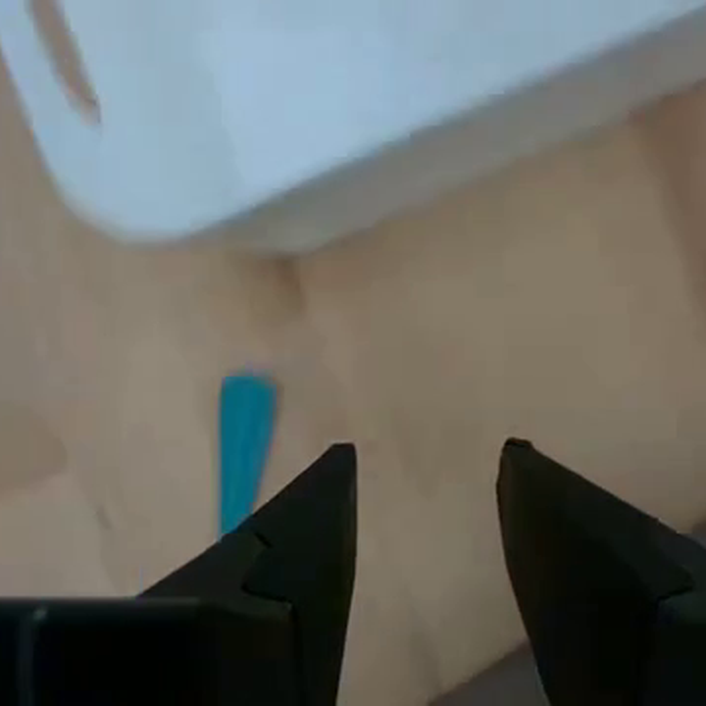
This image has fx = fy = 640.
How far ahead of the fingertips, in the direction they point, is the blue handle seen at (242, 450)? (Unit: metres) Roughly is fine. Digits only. 0.08
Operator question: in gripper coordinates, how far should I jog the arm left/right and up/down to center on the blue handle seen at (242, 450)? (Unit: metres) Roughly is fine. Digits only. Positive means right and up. (-0.05, -0.04)
